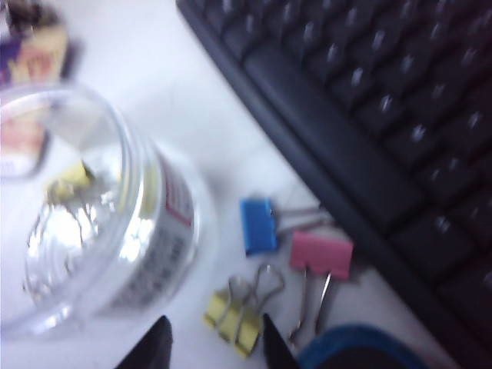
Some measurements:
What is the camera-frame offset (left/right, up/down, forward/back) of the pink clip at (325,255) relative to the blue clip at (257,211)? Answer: 29 mm to the right; 18 mm down; 15 mm back.
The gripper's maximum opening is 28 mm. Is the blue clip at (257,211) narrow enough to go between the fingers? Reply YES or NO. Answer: YES.
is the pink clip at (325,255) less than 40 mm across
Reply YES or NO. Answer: YES.
